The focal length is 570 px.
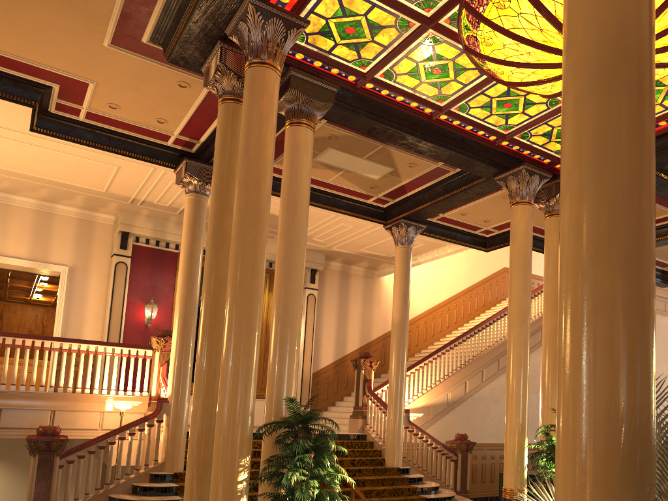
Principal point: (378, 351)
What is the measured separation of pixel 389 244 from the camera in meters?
14.6

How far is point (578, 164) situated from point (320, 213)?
428 inches

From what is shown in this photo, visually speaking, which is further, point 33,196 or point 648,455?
point 33,196

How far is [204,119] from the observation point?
842 centimetres

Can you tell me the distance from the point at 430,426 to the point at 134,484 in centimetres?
700

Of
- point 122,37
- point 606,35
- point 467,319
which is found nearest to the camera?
point 606,35

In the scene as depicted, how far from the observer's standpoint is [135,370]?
1315 cm

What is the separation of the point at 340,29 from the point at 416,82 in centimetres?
132

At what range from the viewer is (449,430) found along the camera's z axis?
45.1 ft

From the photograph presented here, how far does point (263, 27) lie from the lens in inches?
220

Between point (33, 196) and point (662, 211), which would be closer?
point (662, 211)

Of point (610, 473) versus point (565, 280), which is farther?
point (565, 280)

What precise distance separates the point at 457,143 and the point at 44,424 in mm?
7735

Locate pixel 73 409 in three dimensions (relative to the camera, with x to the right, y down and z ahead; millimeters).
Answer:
(-4942, 949, 9206)

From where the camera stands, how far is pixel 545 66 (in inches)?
235

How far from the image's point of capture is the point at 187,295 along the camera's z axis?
9040 millimetres

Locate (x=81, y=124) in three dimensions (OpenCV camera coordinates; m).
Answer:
(-4.57, -3.46, 8.65)

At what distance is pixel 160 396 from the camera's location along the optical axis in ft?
32.6

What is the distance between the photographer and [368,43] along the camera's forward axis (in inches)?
257

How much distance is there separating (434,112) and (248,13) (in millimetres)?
3172

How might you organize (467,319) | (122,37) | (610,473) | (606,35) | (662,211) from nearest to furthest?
(610,473) → (606,35) → (122,37) → (662,211) → (467,319)

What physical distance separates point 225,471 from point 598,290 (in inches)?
159

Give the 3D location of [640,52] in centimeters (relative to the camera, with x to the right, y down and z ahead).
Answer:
(97, -113, 214)
